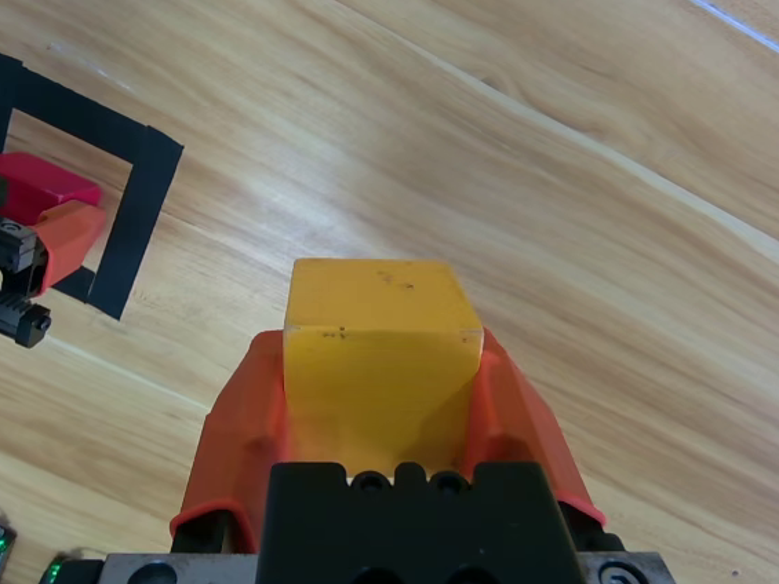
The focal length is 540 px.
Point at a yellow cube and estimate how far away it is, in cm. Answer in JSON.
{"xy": [383, 334], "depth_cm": 11.5}
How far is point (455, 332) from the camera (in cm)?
11.5
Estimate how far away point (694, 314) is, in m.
0.274
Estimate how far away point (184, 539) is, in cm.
8.7
